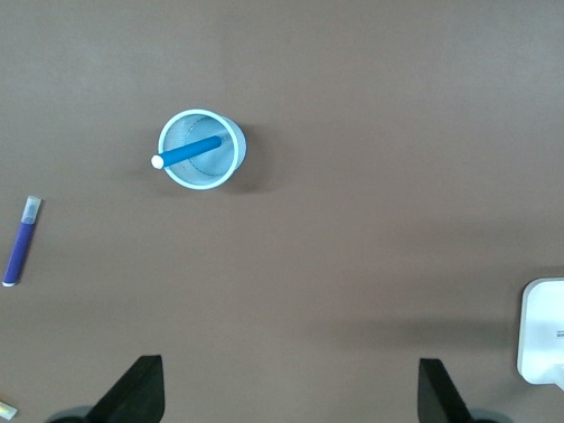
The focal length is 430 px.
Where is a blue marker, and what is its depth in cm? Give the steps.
Location: (15, 265)
Endpoints: (9, 285), (34, 197)
Size in pixels = √((34 − 9)² + (285 − 197)²) = 91 px
Physical size ≈ 13.0 cm
Distance from the camera = focal length × physical size / size in pixels = 430 × 13.0 / 91 = 61.4 cm
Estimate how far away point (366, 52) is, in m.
0.575
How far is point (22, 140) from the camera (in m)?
0.570
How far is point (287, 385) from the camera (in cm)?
66.2
